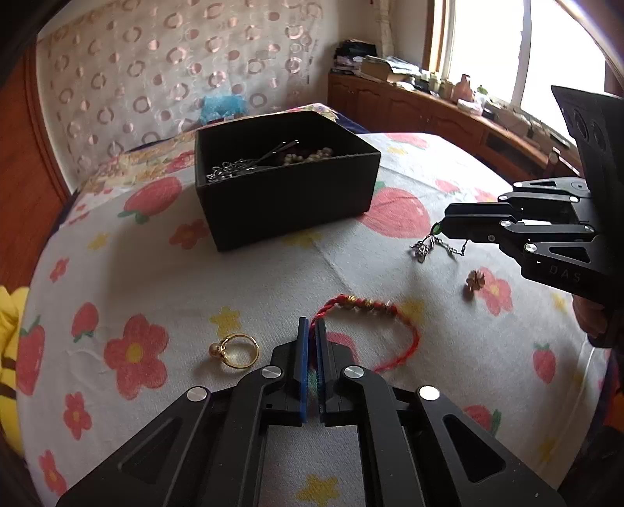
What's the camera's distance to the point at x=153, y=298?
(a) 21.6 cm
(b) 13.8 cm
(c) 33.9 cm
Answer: b
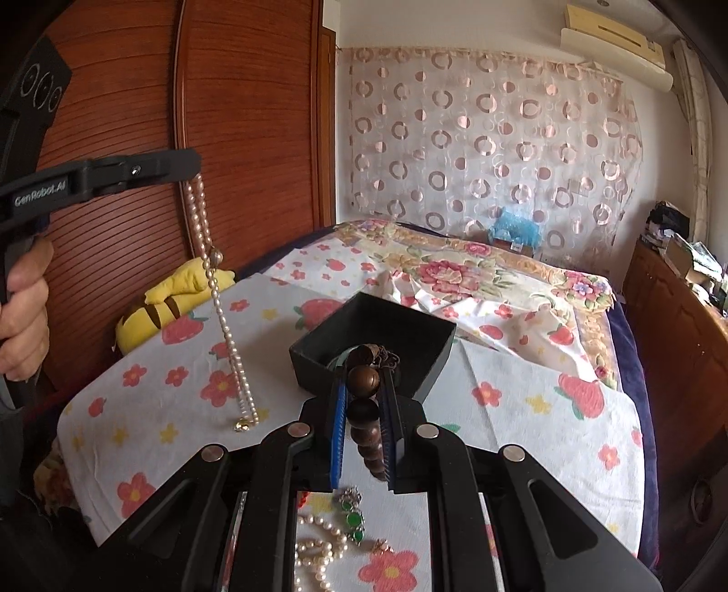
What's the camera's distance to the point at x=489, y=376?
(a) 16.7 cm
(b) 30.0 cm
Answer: b
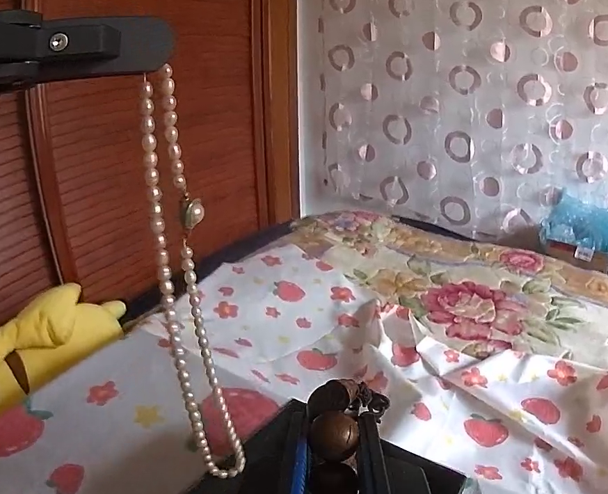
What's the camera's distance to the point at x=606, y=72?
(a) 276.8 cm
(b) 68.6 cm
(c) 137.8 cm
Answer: c
